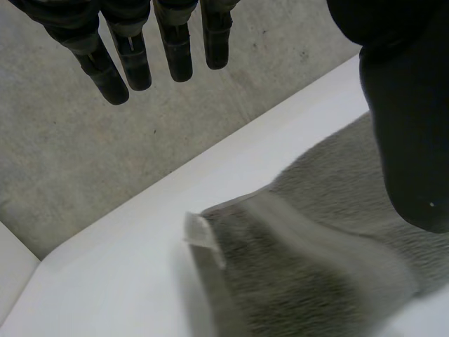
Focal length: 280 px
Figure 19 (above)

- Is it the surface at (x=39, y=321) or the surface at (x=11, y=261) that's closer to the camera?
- the surface at (x=39, y=321)
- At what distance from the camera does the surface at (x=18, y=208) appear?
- approximately 22.3 in
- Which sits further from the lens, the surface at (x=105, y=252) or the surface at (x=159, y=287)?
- the surface at (x=105, y=252)
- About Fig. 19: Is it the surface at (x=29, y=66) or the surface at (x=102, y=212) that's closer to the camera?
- the surface at (x=29, y=66)
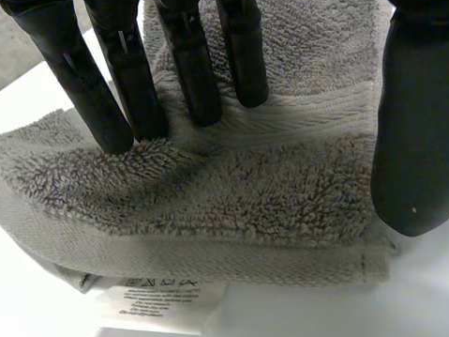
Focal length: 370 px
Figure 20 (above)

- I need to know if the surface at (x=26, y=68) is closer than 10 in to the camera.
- no
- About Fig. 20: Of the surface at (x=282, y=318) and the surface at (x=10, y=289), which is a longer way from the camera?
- the surface at (x=10, y=289)
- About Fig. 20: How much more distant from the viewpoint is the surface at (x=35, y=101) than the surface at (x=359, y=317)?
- approximately 14.1 in
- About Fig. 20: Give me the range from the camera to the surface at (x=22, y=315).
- approximately 11.5 in
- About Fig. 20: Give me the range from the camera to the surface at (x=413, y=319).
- approximately 8.2 in
